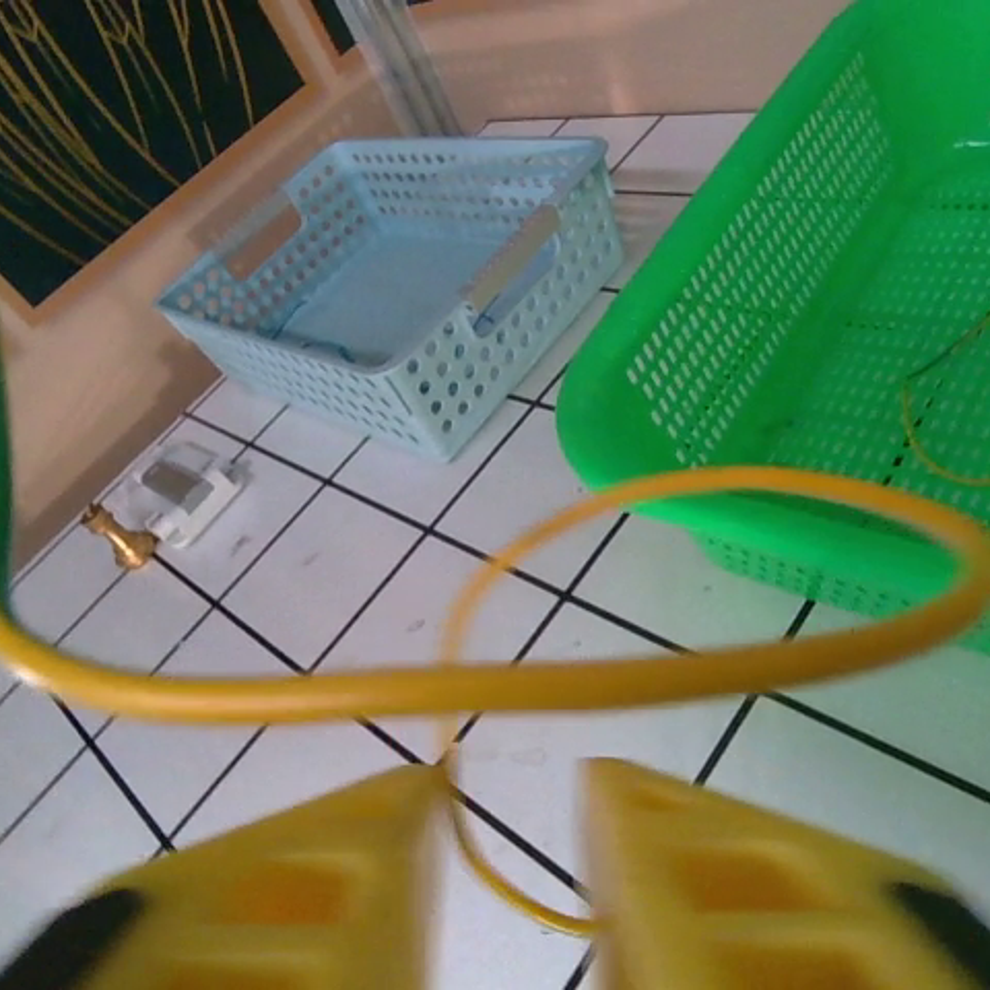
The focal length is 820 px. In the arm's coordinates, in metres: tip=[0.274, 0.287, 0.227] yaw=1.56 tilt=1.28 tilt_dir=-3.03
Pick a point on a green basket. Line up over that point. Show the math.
Green basket: at (739, 351)
Going straight down, the gripper lands: below the picture
Gap right in the picture: about 0.058 m
Gap up in the picture: about 0.283 m
Picture right, in the arm's axes = (cos(yaw), sin(yaw)) = (cos(1.56), sin(1.56)) = (0.011, 1.000)
Picture up, in the arm's axes = (-sin(yaw), cos(yaw)) = (-1.000, 0.011)
Move = gap right * picture right + gap up * picture up = 0.058 * (0.011, 1.000) + 0.283 * (-1.000, 0.011) = (-0.282, 0.061) m
Goal = tip + move = (0.274, 0.287) + (-0.282, 0.061) = (-0.008, 0.348) m
Distance to move = sqrt((-0.282)^2 + 0.061^2) = 0.289 m
Already lined up (within 0.02 m)? 0.289 >= 0.02, so no
